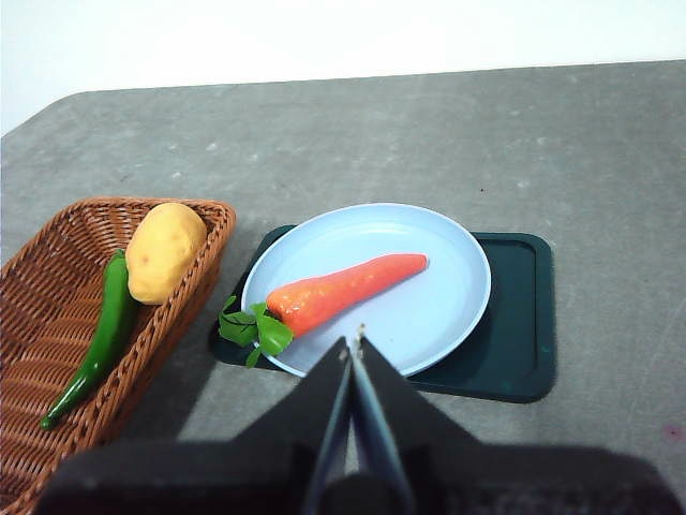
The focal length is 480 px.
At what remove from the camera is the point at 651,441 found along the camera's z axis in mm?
286

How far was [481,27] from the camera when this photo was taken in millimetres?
649

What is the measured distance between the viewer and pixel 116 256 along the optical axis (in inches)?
16.96

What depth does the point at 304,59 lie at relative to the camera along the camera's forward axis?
751mm

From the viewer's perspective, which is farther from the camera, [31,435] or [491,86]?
[491,86]

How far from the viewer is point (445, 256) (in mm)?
408

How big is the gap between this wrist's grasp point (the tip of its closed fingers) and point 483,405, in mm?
227

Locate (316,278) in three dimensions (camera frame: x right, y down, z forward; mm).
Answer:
(-27, 17, 375)

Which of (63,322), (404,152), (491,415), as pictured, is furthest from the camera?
(404,152)

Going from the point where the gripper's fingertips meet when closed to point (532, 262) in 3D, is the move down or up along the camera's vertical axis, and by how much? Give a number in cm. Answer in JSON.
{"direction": "up", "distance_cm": 2.5}

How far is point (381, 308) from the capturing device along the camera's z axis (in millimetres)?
386

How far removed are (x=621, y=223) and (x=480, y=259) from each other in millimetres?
142

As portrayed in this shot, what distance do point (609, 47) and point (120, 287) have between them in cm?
63.9

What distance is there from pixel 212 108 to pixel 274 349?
0.548 metres

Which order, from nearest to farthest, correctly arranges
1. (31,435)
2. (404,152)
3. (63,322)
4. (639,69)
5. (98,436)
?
(98,436), (31,435), (63,322), (404,152), (639,69)

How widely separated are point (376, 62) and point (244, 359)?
51.9cm

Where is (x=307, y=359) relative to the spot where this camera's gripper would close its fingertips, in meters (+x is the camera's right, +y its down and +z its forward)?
(-0.034, 0.047, 0.235)

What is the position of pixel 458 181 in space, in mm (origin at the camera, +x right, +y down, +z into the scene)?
(112, -78, 506)

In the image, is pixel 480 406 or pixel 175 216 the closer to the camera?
pixel 480 406

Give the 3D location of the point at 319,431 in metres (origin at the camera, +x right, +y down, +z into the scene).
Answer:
(-0.005, 0.030, 0.082)

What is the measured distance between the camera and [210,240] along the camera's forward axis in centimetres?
39.9

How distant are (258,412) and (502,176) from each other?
1.088 feet

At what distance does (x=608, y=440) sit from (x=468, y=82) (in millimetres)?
516

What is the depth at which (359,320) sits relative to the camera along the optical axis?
380 mm

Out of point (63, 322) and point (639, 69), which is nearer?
point (63, 322)

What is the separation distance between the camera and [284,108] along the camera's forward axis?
0.709 m

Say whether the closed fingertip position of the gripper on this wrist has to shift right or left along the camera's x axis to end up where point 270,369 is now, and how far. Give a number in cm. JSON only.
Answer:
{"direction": "left", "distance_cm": 6.3}
